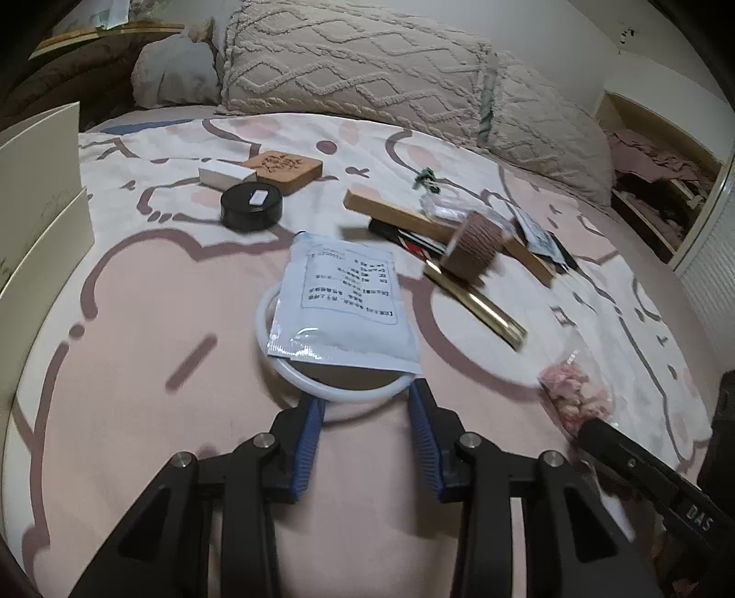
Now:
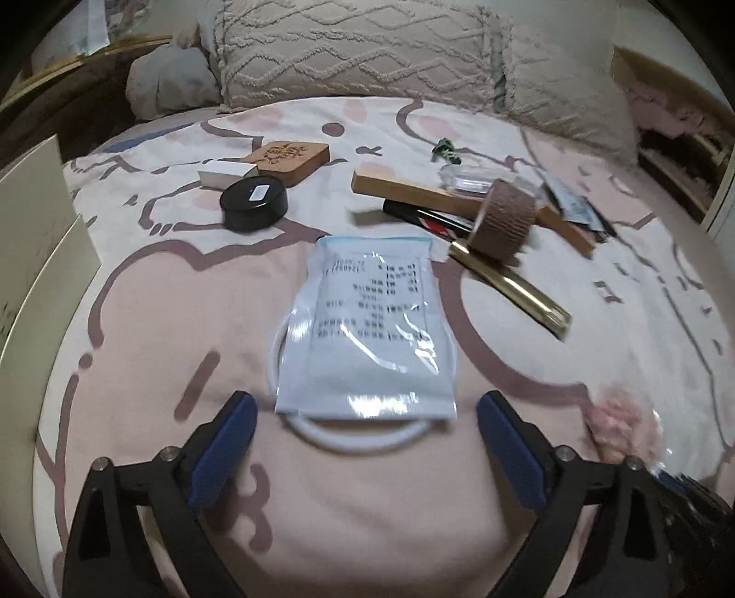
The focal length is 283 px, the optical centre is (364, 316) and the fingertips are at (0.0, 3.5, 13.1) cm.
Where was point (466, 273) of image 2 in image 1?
[436, 289]
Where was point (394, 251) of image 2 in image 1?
[369, 254]
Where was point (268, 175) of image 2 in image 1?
[266, 182]
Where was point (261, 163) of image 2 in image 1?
[259, 170]
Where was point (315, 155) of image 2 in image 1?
[310, 170]
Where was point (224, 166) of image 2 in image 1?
[225, 167]
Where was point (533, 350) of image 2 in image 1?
[491, 354]
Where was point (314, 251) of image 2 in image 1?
[298, 241]
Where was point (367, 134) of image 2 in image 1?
[358, 156]
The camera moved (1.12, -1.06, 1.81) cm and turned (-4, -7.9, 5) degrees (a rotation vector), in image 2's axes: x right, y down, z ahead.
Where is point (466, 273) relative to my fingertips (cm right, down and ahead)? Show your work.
Same point in image 1: (436, 289)
Lens distortion: small
Corrected for the turn = (436, 289) rotated by (4, 7.9, -5) degrees = (477, 259)
Disparity in y = 259 - 273 = -14 px
Pixels from centre = 259 - 316 = -57 px
Depth = (focal length * move down - pixels from centre * move ahead) / disparity = (283 * (-1.06) - (-57) * 1.81) / (-14) = (-299.98 - (-103.17)) / (-14) = -196.81 / (-14) = 14.1 cm
Right of the camera ≈ 5.3 cm
Down from the camera ≈ -2.3 cm
From the fingertips = (right, down, depth) - fingertips = (5.3, -2.3, 14.1) - (0.0, 3.5, 13.1) = (5.3, -5.8, 1.0) cm
Is that point where the fingertips would close? no
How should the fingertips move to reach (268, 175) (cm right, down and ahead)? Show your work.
Same point in image 1: (266, 182)
Lens distortion: significant, but it mostly cancels in the depth
Corrected for the turn = (266, 182) rotated by (4, 7.9, -5) degrees = (293, 170)
Disparity in x = 293 - 268 = 25 px
Pixels from centre = 293 - 364 = -71 px
Depth = (focal length * move right - pixels from centre * move ahead) / disparity = (283 * 1.12 - (-71) * 1.81) / 25 = (316.96 - (-128.51)) / 25 = 445.47 / 25 = 17.8 cm
Right of the camera ≈ -6.9 cm
Down from the camera ≈ -10.2 cm
From the fingertips = (right, down, depth) - fingertips = (-6.9, -10.2, 17.8) - (0.0, 3.5, 13.1) = (-6.9, -13.7, 4.7) cm
Is that point where the fingertips would close? no
